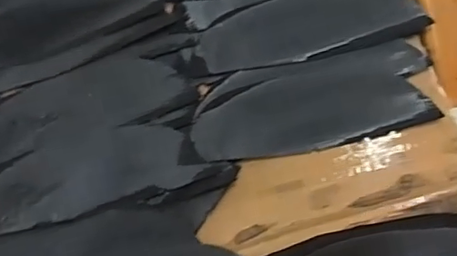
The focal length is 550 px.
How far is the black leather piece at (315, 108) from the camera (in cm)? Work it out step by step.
Endpoints: (191, 131), (426, 68)
Physical size ≈ 14.2 cm
Size in the image = √((426 − 191)² + (131 − 68)²) = 243 px
Depth = focal length × physical size / size in the image = 550 × 14.2 / 243 = 32.1 cm
